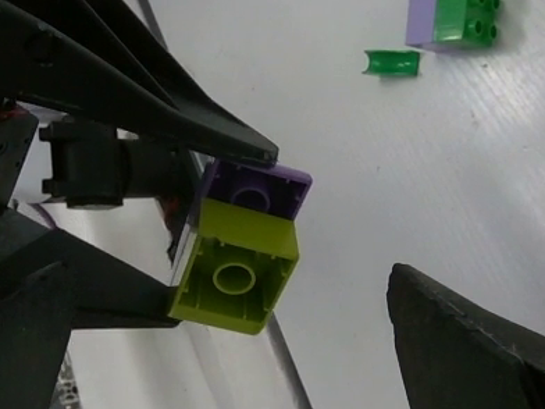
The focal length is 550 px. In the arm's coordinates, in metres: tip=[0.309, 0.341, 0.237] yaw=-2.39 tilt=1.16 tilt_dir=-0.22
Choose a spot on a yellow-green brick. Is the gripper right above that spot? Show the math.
Yellow-green brick: pixel (237, 267)
Where the gripper would land: (299, 266)
Error right in the image ≈ -0.023 m
Error up in the image ≈ -0.002 m
Image right, in the arm's axes = (cos(yaw), sin(yaw)) = (cos(-2.39), sin(-2.39)) = (-0.731, -0.683)
Image up, in the arm's axes = (-sin(yaw), cos(yaw)) = (0.683, -0.731)
Move = error right × image right + error up × image up = -0.023 × (-0.731, -0.683) + (-0.002) × (0.683, -0.731) = (0.015, 0.017) m
New position = tip + move = (0.309, 0.341) + (0.015, 0.017) = (0.324, 0.358) m
Distance to move = √(0.015² + 0.017²) = 0.023 m
Lined up (within 0.02 m)? 0.023 ≥ 0.02, so no
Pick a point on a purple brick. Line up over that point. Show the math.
Purple brick: pixel (262, 188)
Where the gripper would land: (299, 266)
Error right in the image ≈ -0.014 m
Error up in the image ≈ 0.024 m
Image right, in the arm's axes = (cos(yaw), sin(yaw)) = (cos(-2.39), sin(-2.39)) = (-0.731, -0.683)
Image up, in the arm's axes = (-sin(yaw), cos(yaw)) = (0.683, -0.731)
Move = error right × image right + error up × image up = -0.014 × (-0.731, -0.683) + 0.024 × (0.683, -0.731) = (0.027, -0.008) m
New position = tip + move = (0.309, 0.341) + (0.027, -0.008) = (0.336, 0.333) m
Distance to move = √(0.027² + (-0.008)²) = 0.028 m
Lined up before the move (within 0.02 m)? 0.028 ≥ 0.02, so no
